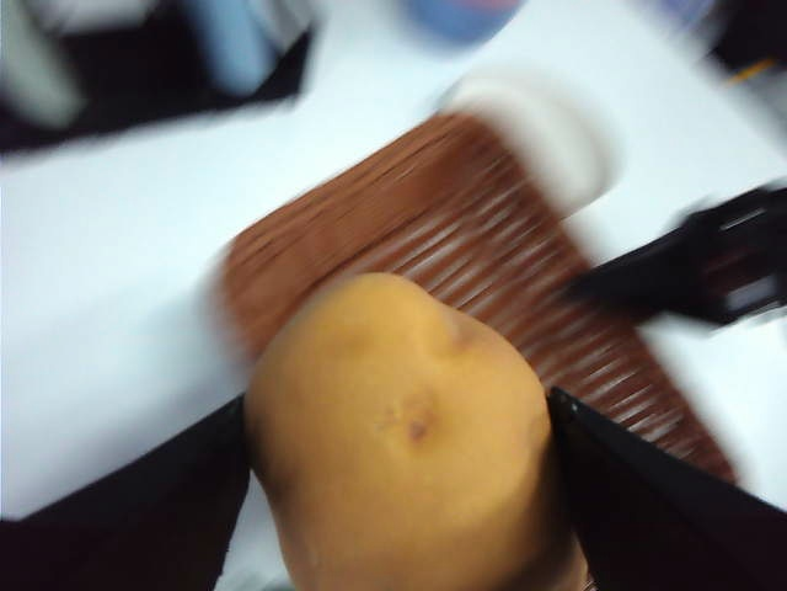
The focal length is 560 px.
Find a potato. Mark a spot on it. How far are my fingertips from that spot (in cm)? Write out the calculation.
Where the fingertips would meet: at (402, 409), depth ~ 13.3 cm
Potato: at (397, 419), depth ~ 9.9 cm
Ahead = object depth - fingertip depth = 9.9 - 13.3 = -3.4 cm
Right of the fingertips ~ -0.1 cm
Down from the fingertips ~ -0.5 cm
Total distance = sqrt(ahead**2 + right**2 + down**2) = sqrt((-3.4)**2 + (-0.1)**2 + (-0.5)**2) = 3.4 cm
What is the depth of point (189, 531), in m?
0.097
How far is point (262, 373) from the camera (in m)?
0.115
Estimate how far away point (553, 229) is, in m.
0.405
